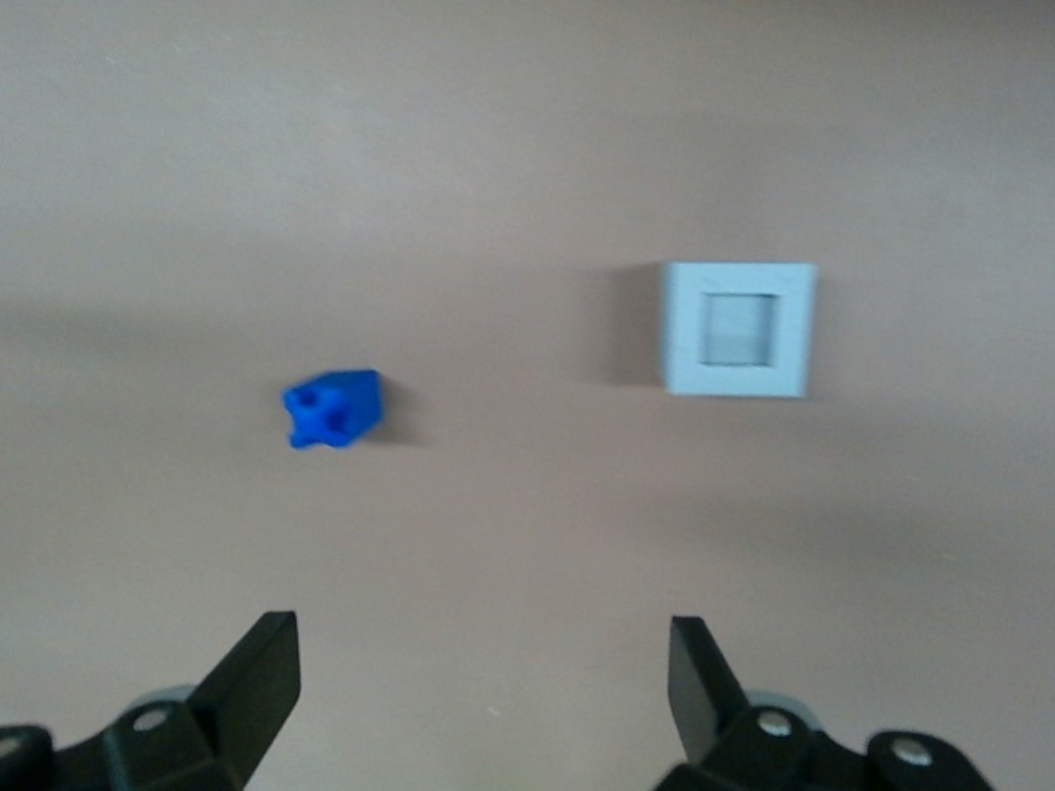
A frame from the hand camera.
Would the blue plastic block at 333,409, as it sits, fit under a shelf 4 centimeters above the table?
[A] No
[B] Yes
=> A
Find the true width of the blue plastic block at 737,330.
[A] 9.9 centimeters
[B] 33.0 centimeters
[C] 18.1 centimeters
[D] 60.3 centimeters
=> A
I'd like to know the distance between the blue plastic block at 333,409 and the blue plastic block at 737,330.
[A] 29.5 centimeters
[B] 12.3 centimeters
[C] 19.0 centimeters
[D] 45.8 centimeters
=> A
